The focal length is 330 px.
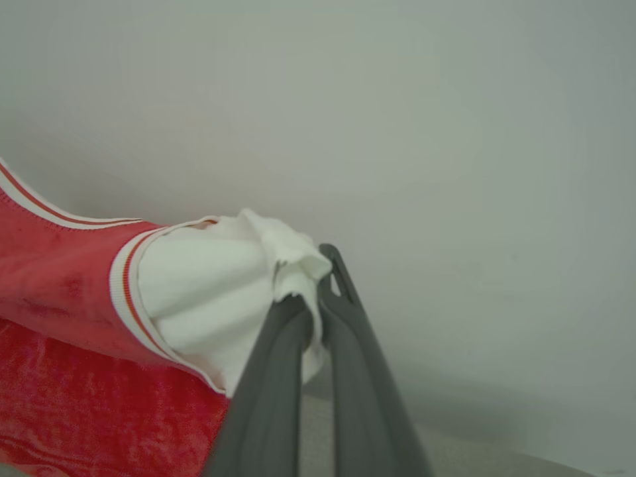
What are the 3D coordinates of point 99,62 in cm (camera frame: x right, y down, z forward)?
(-17.6, -14.1, 24.7)

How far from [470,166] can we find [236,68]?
19.4cm

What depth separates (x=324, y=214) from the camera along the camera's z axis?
0.987ft

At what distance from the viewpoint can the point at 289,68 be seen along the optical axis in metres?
0.230

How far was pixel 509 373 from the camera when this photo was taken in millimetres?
399

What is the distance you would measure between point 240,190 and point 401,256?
0.545ft

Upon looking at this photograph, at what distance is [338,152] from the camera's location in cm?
26.2

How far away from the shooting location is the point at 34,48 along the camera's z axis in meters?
0.248

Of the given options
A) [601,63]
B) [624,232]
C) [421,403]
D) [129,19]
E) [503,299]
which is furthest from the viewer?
[421,403]

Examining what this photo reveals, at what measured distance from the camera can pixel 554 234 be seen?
0.274m

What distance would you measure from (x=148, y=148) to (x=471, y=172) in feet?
0.913

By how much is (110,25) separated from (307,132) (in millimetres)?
166

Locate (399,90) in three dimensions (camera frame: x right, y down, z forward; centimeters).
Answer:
(5.8, -10.5, 22.7)

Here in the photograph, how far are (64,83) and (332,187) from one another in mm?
247

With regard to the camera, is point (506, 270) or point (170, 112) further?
point (506, 270)

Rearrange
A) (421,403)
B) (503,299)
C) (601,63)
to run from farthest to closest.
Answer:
(421,403), (503,299), (601,63)

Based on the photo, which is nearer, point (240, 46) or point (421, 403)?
point (240, 46)

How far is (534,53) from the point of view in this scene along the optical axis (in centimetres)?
20.1

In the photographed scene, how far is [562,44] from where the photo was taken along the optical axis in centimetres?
19.6

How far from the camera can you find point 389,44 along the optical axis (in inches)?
8.32

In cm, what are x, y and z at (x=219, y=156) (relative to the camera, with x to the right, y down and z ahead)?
(-8.7, -7.2, 28.2)

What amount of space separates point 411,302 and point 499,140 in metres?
0.185

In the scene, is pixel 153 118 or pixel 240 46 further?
pixel 153 118
